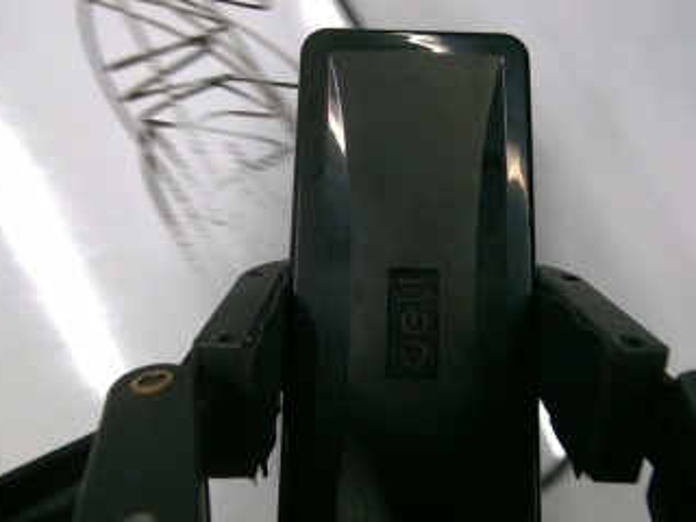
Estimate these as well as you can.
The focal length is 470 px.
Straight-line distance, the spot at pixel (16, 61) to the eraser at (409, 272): 11.7 cm.
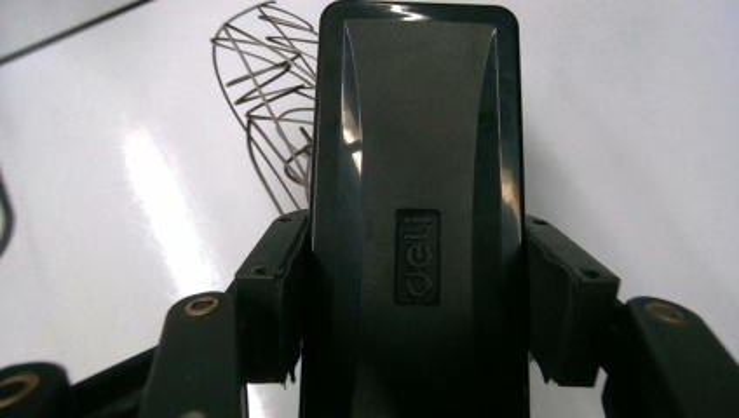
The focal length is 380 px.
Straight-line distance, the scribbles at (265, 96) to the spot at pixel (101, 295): 9.6 cm.
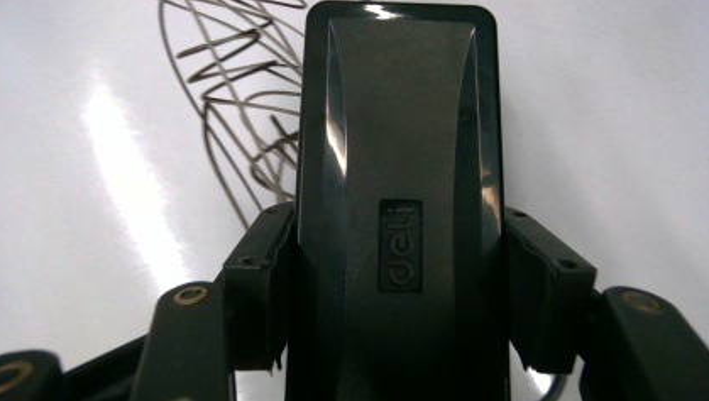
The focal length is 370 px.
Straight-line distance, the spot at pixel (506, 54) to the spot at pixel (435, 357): 10.6 cm.
